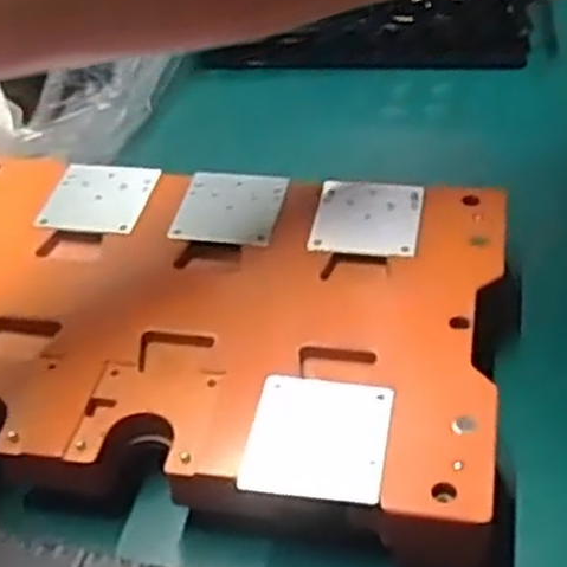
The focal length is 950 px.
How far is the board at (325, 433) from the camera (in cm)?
31.2
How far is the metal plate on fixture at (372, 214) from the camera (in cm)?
40.3
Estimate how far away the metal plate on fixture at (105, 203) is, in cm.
42.2
